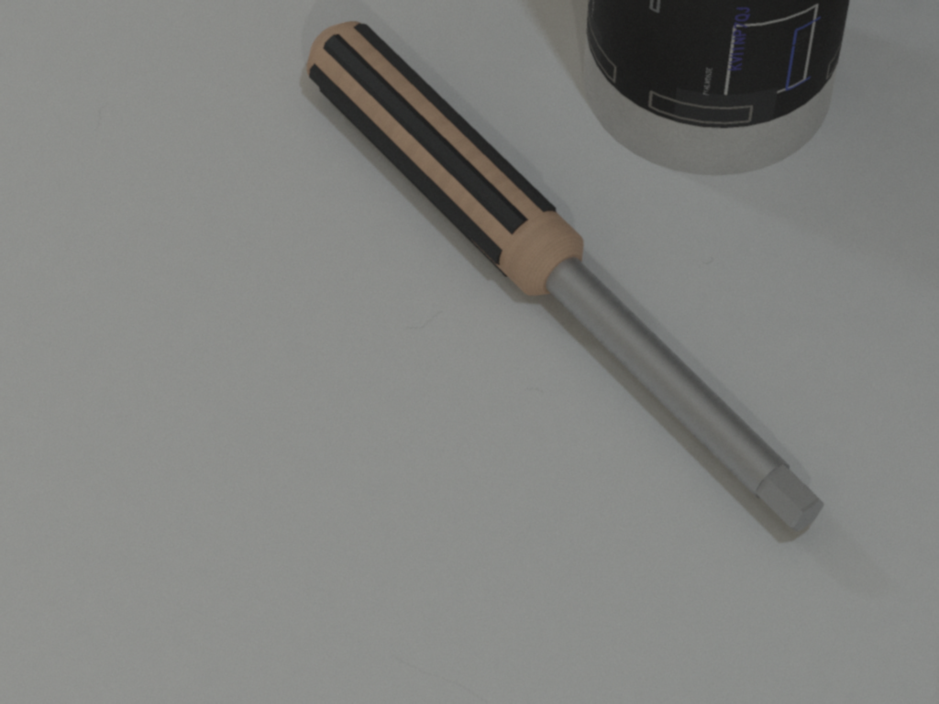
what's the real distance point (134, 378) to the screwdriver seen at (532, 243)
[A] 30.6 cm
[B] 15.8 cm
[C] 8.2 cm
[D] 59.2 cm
[C] 8.2 cm
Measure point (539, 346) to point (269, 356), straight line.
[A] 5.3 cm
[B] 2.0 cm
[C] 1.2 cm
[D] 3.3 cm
[A] 5.3 cm
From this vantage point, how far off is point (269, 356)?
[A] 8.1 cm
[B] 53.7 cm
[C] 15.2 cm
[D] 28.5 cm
[B] 53.7 cm
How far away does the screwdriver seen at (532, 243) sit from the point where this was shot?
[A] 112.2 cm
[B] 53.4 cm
[B] 53.4 cm
